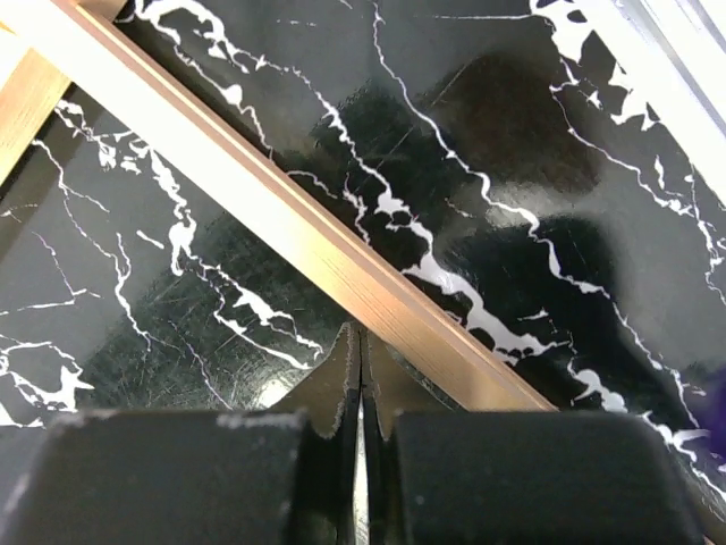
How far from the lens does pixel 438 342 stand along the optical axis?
15.7cm

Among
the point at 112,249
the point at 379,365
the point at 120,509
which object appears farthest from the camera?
the point at 112,249

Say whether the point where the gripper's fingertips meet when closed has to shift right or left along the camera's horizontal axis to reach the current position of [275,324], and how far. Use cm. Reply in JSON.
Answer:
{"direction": "left", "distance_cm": 3.5}

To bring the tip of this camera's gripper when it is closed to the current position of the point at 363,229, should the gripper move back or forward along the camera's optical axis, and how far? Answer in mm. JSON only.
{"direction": "forward", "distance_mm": 19}

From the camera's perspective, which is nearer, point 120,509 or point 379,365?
point 120,509

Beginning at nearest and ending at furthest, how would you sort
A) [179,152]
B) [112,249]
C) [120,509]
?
1. [120,509]
2. [179,152]
3. [112,249]

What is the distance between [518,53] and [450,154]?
42mm

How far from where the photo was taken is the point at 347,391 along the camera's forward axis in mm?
90

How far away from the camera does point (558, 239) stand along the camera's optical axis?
16.8 centimetres

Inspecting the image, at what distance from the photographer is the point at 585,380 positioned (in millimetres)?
179

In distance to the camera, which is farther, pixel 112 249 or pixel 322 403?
pixel 112 249

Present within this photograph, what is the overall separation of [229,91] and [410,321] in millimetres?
106

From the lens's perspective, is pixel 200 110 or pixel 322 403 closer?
pixel 322 403

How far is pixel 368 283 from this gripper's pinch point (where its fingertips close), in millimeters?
18

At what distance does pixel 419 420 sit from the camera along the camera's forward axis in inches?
1.34

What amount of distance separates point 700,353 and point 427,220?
12.3 cm

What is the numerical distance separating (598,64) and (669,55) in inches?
1.05

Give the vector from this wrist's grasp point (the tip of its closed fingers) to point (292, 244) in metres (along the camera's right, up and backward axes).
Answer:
(-0.024, 0.031, -0.003)

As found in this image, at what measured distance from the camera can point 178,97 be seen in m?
0.150

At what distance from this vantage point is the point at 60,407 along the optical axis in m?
0.187

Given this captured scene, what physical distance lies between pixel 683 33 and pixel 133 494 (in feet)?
0.682

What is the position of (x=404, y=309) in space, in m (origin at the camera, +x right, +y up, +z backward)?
(0.013, -0.011, -0.155)

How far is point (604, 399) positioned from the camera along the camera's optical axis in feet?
0.592

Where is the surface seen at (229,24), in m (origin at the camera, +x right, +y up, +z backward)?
(-0.049, 0.090, -0.156)

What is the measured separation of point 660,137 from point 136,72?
18.4 cm

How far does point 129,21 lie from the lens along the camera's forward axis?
0.511ft

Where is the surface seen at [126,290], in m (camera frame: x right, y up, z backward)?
(-0.096, -0.005, -0.176)
